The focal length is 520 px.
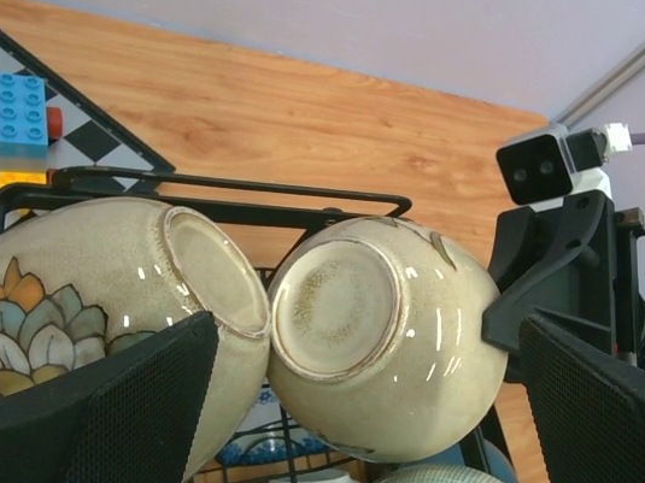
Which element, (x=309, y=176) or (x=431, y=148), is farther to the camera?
(x=431, y=148)

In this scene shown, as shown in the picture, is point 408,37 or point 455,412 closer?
point 455,412

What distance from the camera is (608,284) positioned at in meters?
0.242

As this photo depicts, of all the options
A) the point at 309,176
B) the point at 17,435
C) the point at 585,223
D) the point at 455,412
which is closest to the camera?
the point at 17,435

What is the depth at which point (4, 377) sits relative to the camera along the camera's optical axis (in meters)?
0.152

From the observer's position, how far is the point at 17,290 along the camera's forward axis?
6.19 inches

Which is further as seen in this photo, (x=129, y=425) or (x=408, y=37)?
(x=408, y=37)

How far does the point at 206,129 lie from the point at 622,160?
2.353 ft

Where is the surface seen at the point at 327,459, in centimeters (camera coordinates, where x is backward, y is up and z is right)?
(-44.6, -18.9, 0.5)

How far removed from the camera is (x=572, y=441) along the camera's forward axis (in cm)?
10.3

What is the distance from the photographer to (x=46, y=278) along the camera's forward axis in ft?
0.517

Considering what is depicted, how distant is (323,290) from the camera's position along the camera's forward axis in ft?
0.712

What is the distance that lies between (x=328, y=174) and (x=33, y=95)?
12.62 inches

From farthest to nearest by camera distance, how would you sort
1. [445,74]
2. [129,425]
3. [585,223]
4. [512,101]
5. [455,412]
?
[512,101] → [445,74] → [585,223] → [455,412] → [129,425]

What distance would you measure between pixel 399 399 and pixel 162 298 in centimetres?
9.5

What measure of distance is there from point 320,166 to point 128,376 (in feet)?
1.812

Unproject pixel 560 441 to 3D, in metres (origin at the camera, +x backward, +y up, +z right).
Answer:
(-0.109, -0.044, 0.052)

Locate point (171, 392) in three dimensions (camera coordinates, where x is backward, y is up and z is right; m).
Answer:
(-0.118, -0.034, -0.033)

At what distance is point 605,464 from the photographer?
0.289 ft

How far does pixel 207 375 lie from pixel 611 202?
9.10 inches

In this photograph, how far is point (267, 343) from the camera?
20.4cm

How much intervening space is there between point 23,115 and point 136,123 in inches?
6.02

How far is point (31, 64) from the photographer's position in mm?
511
